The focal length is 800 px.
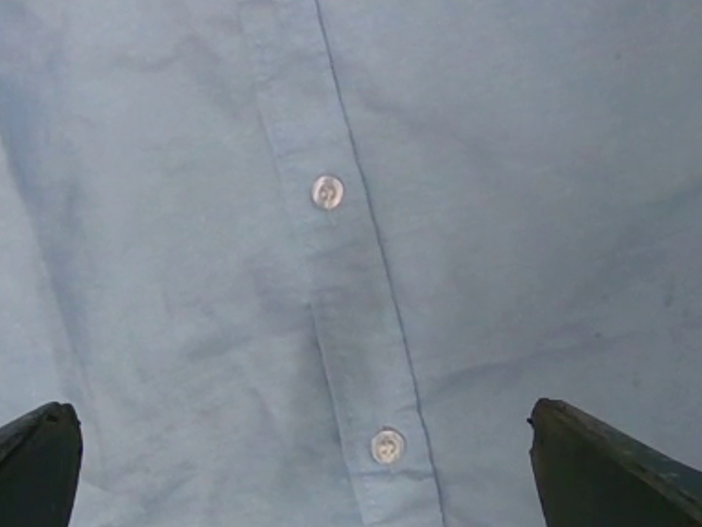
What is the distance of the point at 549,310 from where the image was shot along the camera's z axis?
261 mm

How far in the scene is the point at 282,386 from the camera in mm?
282

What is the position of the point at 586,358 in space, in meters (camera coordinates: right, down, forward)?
(0.075, 0.031, 0.256)

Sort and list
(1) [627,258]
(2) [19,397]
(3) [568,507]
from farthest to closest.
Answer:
(2) [19,397], (1) [627,258], (3) [568,507]

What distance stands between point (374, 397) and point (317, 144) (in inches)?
3.60

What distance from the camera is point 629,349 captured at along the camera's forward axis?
0.252 meters

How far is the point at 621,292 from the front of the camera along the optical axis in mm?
255

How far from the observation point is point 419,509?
10.45 inches

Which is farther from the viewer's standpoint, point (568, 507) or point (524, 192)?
point (524, 192)

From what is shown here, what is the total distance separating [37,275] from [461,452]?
0.590 feet

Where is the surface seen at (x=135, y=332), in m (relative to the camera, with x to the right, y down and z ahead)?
(-0.084, 0.027, 0.303)

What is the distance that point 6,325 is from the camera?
1.031ft

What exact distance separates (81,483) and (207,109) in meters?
0.151

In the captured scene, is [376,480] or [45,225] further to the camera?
[45,225]

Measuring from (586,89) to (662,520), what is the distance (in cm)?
19.2

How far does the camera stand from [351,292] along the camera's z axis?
0.279 m

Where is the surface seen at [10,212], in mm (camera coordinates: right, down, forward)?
(-138, -20, 316)

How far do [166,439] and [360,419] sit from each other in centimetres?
7.5

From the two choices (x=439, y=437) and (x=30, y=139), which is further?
(x=30, y=139)

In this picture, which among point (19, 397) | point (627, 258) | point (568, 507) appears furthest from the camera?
point (19, 397)

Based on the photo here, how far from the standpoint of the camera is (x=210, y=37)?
0.304 meters

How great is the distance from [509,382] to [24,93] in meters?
0.224

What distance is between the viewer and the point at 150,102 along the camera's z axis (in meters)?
0.309
